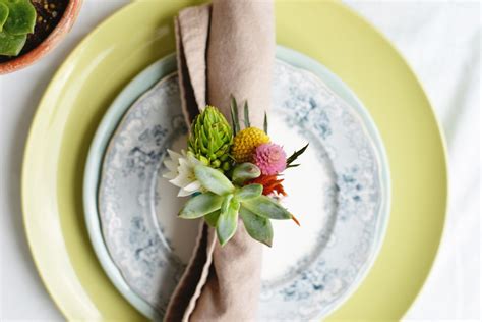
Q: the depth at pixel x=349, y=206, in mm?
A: 785
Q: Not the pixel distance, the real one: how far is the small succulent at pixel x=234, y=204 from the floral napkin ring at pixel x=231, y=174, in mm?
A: 33
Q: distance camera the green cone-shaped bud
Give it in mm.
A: 616
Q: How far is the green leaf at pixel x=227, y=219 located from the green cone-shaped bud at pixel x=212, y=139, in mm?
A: 56
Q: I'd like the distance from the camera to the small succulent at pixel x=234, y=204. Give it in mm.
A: 607
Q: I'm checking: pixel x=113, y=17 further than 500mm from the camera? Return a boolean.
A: true
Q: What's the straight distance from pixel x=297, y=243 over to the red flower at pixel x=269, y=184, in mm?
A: 187
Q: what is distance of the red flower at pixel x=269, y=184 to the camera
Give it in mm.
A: 617
